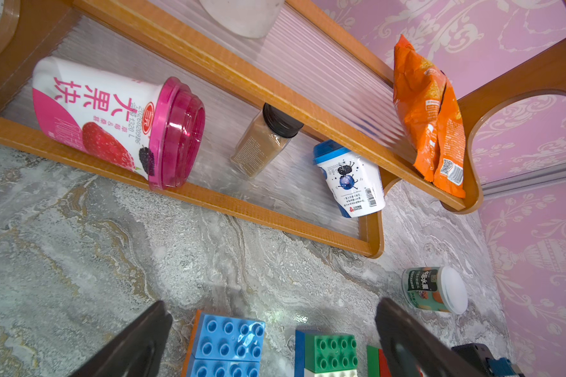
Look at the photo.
The pink-lidded cup: does the gripper go up or down in its camera picture to point straight at it?
up
From this vantage point, how far off is the blue block at 228,338?
approx. 7.8 inches
In 3D, how far are the fingertips from the blue slab at 300,333?
approx. 8.2 inches
